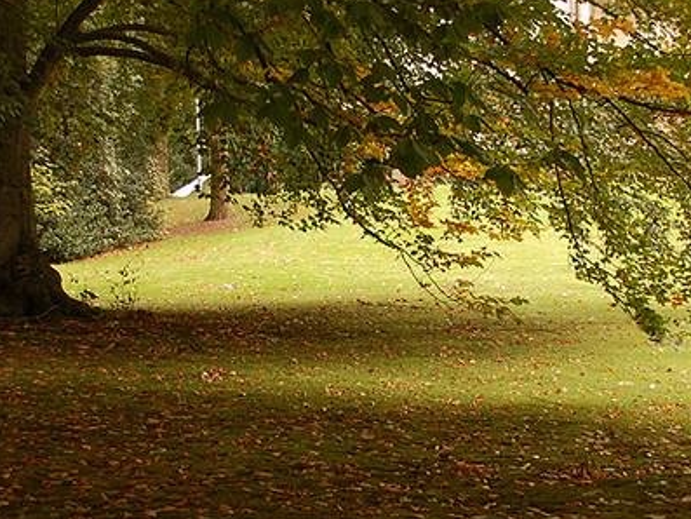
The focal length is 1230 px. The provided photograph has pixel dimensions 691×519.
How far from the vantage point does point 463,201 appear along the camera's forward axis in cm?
1417

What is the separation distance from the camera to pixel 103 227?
101 feet

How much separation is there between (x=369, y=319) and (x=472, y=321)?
1768mm

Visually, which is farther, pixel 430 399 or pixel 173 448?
pixel 430 399

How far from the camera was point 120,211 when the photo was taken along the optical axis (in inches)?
1229

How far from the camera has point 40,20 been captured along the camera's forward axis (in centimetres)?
1659

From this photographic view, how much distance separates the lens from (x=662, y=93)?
10.5 m

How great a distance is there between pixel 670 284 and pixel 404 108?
7305 millimetres

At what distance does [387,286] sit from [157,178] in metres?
10.0

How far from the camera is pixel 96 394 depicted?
12020 millimetres

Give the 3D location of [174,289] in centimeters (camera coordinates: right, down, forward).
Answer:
(-333, 59, 2424)

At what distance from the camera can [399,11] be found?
5285 mm

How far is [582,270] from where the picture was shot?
11.4 m

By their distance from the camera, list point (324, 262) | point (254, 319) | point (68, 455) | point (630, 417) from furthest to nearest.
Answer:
1. point (324, 262)
2. point (254, 319)
3. point (630, 417)
4. point (68, 455)

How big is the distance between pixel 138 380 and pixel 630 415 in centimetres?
514

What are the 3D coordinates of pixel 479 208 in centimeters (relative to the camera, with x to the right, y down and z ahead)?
(164, -63, 1491)

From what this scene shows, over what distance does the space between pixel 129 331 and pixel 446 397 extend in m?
5.36

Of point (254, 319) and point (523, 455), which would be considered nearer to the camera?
point (523, 455)

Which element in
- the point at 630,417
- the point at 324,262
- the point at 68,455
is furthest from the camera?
the point at 324,262

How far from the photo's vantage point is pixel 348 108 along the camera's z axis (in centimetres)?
1031

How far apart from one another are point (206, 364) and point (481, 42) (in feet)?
21.1

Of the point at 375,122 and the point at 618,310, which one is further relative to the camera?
the point at 618,310

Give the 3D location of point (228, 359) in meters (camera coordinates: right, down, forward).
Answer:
(-1.42, 1.22, 15.16)
